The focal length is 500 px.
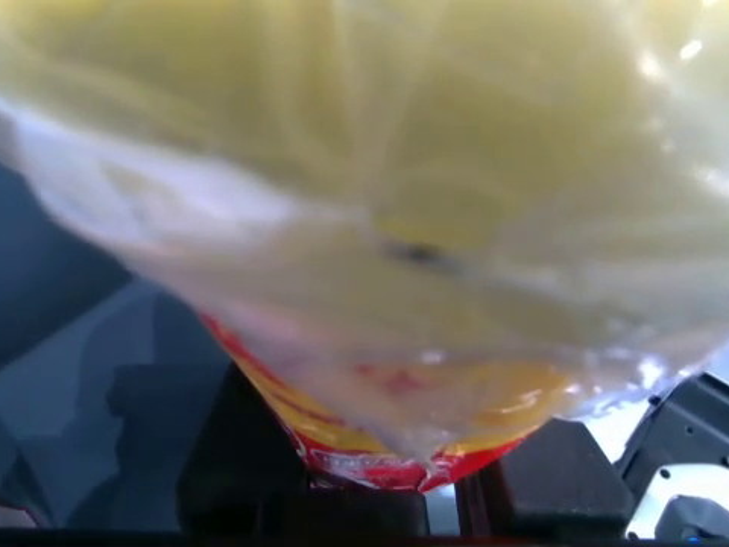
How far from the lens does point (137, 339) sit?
9.46 inches

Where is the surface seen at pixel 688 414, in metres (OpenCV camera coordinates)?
(0.297, 0.129, 0.471)

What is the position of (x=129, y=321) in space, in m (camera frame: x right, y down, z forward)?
(-0.120, 0.025, 0.245)

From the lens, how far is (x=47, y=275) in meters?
0.251

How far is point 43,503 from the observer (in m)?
0.194

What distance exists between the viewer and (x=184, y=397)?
0.230 m

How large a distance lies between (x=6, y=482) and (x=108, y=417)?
0.149 feet

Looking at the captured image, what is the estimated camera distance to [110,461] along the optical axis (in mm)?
210

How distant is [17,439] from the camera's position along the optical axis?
0.206 meters

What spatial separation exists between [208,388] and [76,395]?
6.0cm

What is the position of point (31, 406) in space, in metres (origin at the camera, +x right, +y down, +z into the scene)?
(-0.153, 0.061, 0.214)

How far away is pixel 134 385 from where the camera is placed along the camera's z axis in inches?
9.02

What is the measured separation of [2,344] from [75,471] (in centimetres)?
7.6

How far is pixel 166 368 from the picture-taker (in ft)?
0.775

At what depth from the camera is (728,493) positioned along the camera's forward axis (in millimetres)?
429
